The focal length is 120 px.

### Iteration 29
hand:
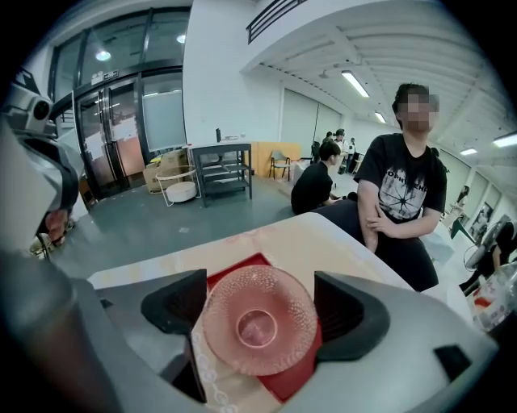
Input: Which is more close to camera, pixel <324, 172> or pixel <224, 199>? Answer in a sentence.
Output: Pixel <324, 172> is closer to the camera.
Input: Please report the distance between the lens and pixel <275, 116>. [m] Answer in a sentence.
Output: I'd say 2.53 m.
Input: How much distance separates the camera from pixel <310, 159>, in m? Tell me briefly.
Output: 3.78 m.

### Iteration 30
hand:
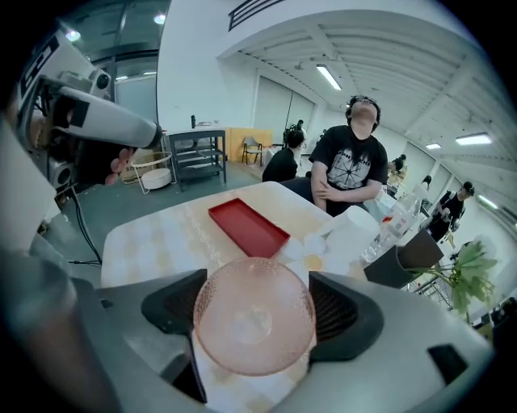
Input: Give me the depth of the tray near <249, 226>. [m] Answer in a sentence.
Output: I'd say 0.30 m.
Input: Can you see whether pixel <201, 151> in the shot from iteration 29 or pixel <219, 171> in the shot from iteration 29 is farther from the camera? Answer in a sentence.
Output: That's pixel <219, 171> in the shot from iteration 29.
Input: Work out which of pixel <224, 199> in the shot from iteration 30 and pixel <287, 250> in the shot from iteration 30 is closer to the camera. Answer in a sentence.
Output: Pixel <287, 250> in the shot from iteration 30 is nearer.
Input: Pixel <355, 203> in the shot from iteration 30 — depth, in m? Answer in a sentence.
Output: Pixel <355, 203> in the shot from iteration 30 sits about 0.59 m away.
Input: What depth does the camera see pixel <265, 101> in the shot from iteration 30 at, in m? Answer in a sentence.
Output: I'd say 2.71 m.
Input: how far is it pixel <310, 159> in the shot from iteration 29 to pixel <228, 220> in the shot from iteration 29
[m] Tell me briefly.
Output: Looks like 3.71 m.
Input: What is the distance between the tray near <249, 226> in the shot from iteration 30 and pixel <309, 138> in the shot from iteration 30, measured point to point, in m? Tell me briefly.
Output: Just about 5.56 m.
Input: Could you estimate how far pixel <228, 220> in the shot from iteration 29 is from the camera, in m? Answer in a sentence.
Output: It's roughly 1.34 m from the lens.
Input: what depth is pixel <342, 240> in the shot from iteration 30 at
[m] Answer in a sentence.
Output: That's 0.24 m.
